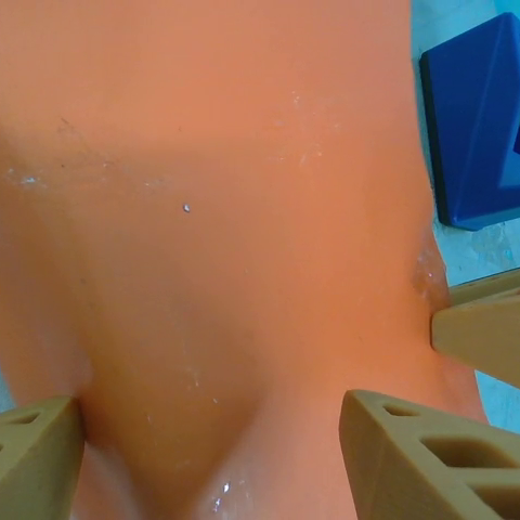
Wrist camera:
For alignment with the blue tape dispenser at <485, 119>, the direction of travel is right.
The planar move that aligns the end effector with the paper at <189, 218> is 5 mm to the left and 36 mm up.
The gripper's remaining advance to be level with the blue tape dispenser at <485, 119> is 263 mm.
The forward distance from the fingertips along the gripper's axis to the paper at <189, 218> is 25 mm.
